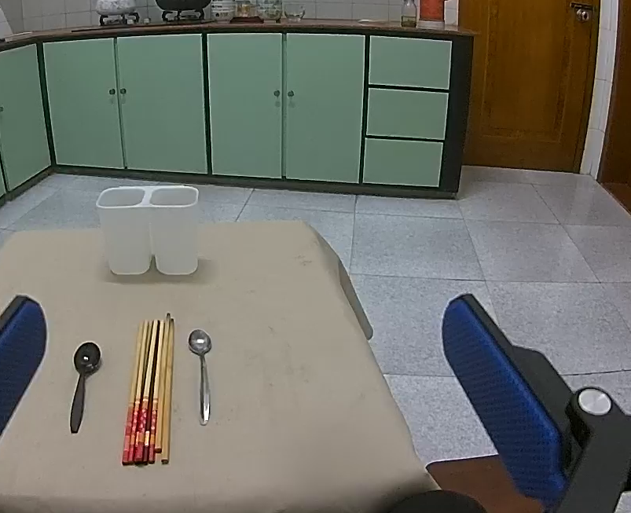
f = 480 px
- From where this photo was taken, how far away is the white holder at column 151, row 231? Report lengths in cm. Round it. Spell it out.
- seventy centimetres
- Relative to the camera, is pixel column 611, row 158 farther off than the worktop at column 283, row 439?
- yes
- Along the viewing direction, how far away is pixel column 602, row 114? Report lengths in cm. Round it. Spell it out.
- two hundred thirty-eight centimetres
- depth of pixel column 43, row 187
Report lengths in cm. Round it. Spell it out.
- two hundred twenty-two centimetres
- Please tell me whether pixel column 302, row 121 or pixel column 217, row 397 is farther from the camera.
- pixel column 302, row 121
